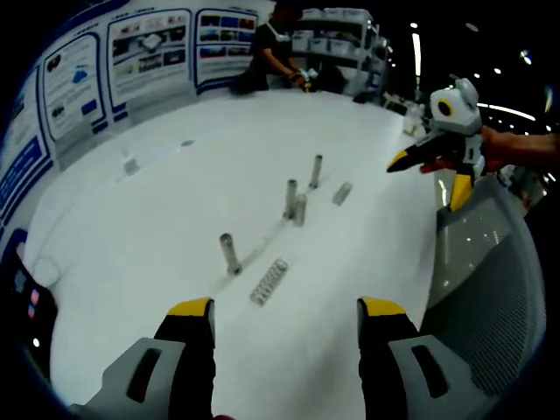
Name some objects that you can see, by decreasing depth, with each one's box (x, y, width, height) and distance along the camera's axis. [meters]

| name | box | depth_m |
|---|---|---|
| metal cylindrical pin | [309, 155, 14, 34] | 0.308 |
| metal cylindrical pin | [332, 182, 21, 24] | 0.289 |
| metal cylindrical pin | [295, 194, 12, 34] | 0.264 |
| metal cylindrical pin | [284, 179, 14, 40] | 0.250 |
| metal spring | [249, 259, 40, 47] | 0.198 |
| metal cylindrical pin | [220, 233, 22, 42] | 0.182 |

